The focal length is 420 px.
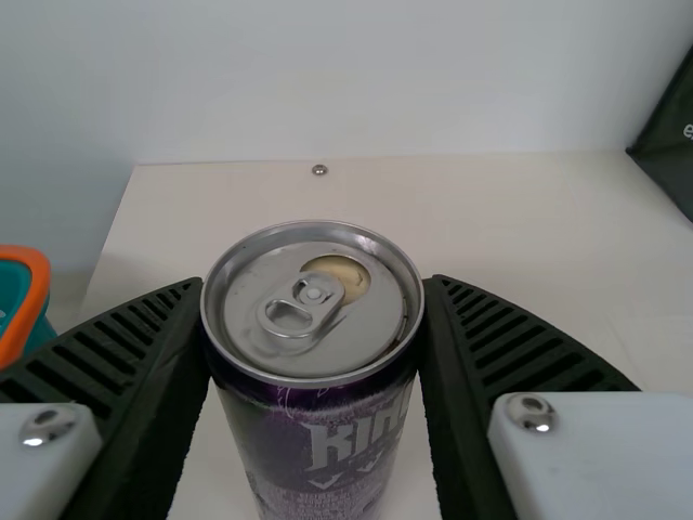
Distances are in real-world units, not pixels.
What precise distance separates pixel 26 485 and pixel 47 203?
1.415 feet

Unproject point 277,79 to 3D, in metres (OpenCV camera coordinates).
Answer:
(-0.055, -0.139, 0.338)

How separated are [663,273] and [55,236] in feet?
1.818

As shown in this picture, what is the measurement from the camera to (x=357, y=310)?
109 mm

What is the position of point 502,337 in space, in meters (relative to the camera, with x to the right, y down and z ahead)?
(0.034, 0.018, 0.092)

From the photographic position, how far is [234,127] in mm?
364

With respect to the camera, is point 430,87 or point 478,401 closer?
point 478,401

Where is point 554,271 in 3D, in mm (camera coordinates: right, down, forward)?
(157, 14, 316)

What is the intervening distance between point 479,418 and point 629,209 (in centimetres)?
37.4

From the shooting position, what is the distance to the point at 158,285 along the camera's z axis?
0.964 ft

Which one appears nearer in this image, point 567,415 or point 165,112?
point 567,415

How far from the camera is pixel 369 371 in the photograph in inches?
3.75

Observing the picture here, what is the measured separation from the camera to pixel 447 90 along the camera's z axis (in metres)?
0.359

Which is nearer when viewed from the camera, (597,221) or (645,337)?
(645,337)

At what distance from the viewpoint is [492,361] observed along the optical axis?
0.293ft

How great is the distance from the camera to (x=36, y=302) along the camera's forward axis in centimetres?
21.4

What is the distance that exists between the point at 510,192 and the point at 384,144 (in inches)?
4.75

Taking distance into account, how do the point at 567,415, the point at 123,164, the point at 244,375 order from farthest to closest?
the point at 123,164 > the point at 244,375 > the point at 567,415

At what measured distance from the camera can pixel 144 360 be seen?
0.088 m

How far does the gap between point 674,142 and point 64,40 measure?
0.496m

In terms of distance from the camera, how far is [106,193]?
401mm

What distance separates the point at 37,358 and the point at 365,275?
0.257 ft

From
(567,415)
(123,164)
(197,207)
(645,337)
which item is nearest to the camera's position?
(567,415)
